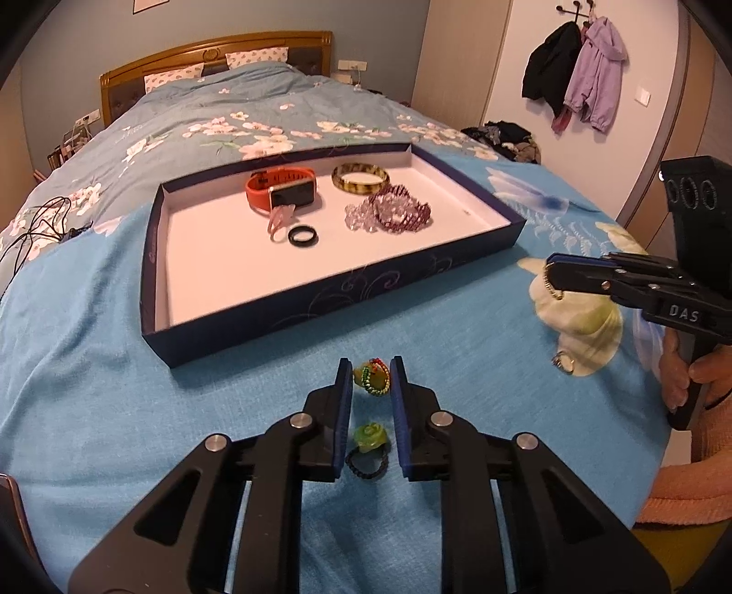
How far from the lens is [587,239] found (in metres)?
0.296

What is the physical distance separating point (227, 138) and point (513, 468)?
2.058ft

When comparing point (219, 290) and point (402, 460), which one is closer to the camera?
point (402, 460)

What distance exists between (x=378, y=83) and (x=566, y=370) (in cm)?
265.1

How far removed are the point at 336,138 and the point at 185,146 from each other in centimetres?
35.0

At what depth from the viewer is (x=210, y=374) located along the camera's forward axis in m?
0.128

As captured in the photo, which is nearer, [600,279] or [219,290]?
[600,279]

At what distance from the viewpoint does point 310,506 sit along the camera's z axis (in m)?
0.094

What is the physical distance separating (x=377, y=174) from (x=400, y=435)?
0.280 m

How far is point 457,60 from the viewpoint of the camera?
5.111 ft

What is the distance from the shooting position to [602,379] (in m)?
0.153

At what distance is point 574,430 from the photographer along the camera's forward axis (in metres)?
0.127

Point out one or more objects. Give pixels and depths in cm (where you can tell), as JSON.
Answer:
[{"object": "green flower ring", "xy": [368, 450]}, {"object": "watch", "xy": [282, 192], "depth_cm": 21.2}, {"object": "tray", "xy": [320, 302], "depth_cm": 15.4}, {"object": "yellow-green stone", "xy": [374, 376], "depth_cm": 12.5}]

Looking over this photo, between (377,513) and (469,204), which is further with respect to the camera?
(469,204)

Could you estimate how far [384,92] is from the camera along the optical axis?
2.073 m

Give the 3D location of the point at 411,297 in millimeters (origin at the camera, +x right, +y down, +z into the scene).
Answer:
(27, 2, 184)

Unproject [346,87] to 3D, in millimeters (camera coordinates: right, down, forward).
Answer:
(-124, -1114, 1220)

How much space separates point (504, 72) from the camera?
1288mm
